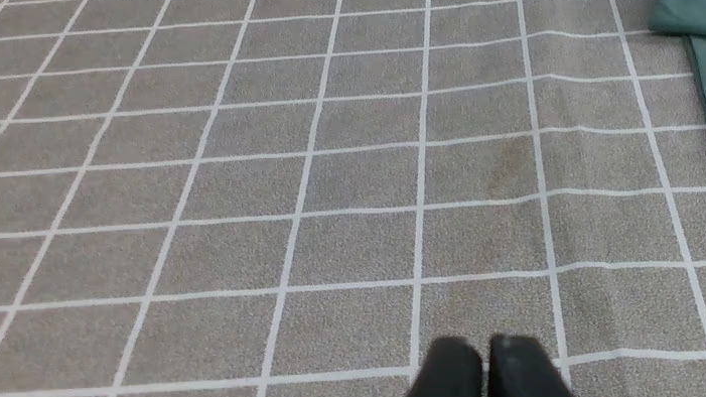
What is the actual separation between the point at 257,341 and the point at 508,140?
13.2 centimetres

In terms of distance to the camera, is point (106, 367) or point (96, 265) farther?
point (96, 265)

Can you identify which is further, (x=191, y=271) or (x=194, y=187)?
(x=194, y=187)

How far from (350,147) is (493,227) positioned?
0.079m

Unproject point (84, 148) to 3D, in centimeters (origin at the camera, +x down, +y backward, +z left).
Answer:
(-2.1, -40.5, 11.3)

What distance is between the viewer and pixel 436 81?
0.408 meters

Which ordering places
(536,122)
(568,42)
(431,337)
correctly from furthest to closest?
(568,42) → (536,122) → (431,337)

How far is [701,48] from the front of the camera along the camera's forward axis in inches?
15.51

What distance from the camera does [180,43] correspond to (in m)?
0.465

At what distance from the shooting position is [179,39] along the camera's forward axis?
1.532 feet

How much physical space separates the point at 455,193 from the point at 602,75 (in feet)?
0.325

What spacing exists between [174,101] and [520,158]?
0.539 feet

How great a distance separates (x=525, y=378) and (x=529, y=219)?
233mm

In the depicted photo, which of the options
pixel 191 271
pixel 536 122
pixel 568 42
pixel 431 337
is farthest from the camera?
pixel 568 42

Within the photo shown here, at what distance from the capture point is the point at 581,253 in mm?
309

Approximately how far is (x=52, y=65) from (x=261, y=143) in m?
0.137

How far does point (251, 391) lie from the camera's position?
289mm

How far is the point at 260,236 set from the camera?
13.55 inches

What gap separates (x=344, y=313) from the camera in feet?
1.010

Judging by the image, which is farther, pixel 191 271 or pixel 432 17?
pixel 432 17

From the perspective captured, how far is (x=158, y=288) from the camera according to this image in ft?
1.088

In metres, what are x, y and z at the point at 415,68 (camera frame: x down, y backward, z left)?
(-0.060, -0.418, -0.029)

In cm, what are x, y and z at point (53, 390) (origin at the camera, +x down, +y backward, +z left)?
(6.0, -30.3, 9.3)
